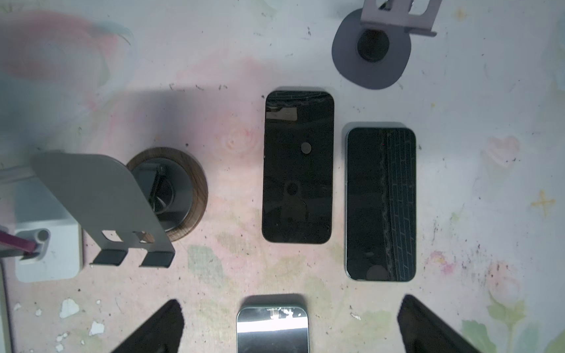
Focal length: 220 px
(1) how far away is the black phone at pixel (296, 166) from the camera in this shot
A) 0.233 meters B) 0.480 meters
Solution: A
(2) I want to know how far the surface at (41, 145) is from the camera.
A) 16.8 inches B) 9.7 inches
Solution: B
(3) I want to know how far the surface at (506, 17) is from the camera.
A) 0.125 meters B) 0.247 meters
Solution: B
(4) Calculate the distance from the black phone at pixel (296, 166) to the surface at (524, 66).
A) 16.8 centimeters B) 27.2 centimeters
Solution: B
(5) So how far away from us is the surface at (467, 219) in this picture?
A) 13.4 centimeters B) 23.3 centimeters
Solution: B
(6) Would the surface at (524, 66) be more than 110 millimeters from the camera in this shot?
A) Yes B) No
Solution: A
